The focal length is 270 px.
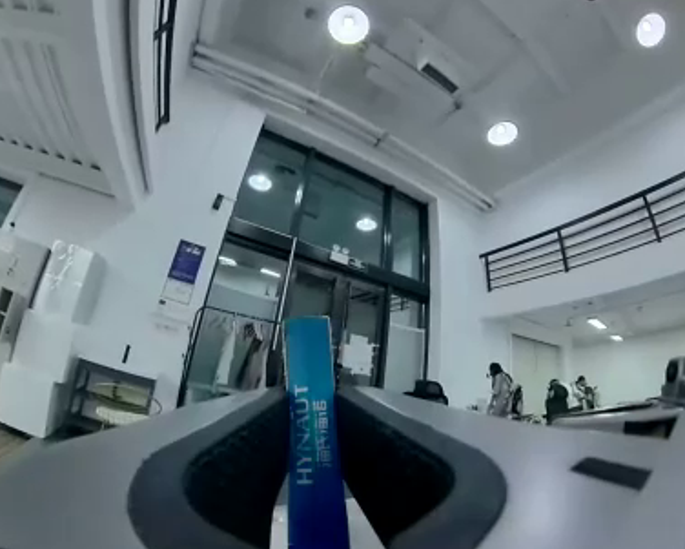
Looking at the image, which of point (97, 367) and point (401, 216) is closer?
point (97, 367)

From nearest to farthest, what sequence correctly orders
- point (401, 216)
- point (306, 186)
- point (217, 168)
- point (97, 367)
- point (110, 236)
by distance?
point (97, 367) → point (110, 236) → point (217, 168) → point (306, 186) → point (401, 216)

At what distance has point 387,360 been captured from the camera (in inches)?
152.60

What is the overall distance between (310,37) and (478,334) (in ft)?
18.259

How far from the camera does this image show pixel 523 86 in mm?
3593

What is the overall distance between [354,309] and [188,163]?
2.840 metres

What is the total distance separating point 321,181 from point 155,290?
9.386 feet

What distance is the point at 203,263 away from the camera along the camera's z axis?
8.646 ft

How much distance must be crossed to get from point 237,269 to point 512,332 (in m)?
5.375

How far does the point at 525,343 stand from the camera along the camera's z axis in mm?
5529

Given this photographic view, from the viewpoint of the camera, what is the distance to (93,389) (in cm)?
171.6

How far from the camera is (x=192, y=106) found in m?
2.902

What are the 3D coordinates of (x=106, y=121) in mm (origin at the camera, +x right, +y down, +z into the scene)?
(-1543, -1007, 1269)

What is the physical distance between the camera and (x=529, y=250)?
4397mm

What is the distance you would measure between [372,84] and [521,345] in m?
5.896

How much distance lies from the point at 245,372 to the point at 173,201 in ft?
6.614

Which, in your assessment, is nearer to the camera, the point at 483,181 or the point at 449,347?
the point at 449,347

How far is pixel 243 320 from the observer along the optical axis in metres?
2.716

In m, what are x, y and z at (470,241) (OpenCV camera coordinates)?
(2.506, -0.612, 5.153)

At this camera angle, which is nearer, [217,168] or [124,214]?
[124,214]

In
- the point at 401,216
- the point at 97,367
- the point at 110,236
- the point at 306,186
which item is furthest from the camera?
the point at 401,216

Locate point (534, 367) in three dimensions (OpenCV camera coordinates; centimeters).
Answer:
(438.1, 213.8, 559.5)

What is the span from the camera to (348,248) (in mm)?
4098
